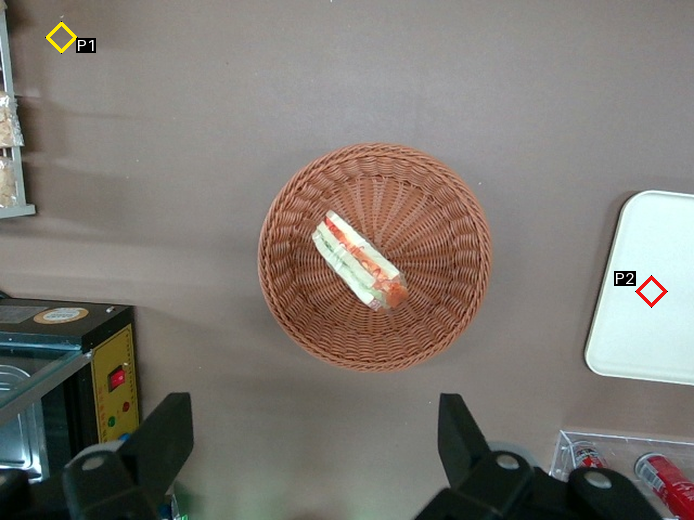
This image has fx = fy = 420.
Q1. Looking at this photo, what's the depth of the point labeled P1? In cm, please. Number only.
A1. 52.8

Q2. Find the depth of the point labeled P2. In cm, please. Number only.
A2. 58.3

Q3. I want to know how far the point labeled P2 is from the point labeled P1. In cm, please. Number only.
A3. 85.0

